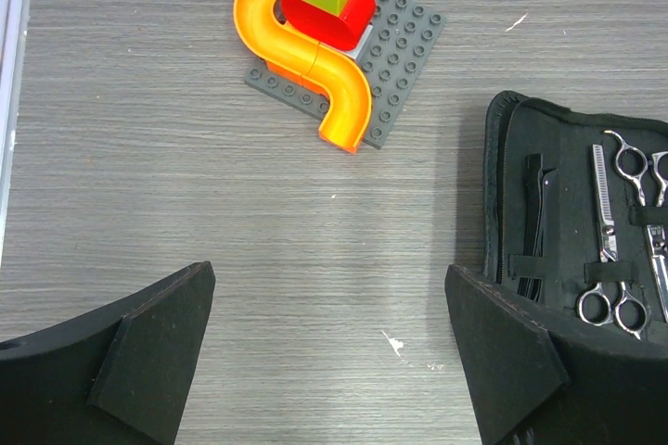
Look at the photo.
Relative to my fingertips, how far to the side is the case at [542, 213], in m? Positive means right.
0.15
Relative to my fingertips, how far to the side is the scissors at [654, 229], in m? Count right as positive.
0.26
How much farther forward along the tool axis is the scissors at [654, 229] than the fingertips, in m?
0.11
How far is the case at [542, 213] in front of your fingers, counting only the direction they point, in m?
0.11
